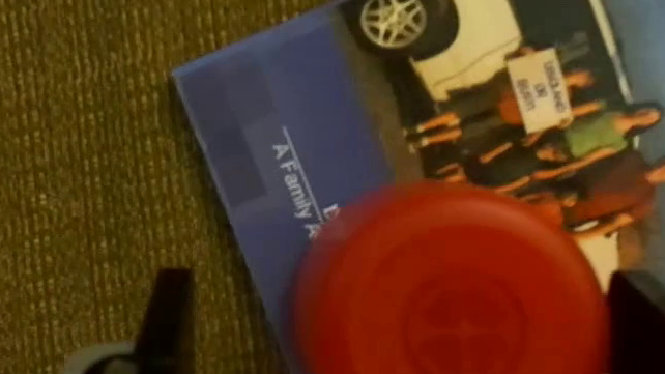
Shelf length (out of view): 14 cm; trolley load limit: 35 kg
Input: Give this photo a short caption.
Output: Round object over a book on woven fabric
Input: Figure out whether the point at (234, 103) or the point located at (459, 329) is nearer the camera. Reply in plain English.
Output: The point located at (459, 329) is in front.
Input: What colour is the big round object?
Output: The big round object is red.
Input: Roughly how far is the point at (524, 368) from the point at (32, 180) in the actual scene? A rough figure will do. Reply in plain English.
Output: Estimated: 17 cm.
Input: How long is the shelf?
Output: 14 cm
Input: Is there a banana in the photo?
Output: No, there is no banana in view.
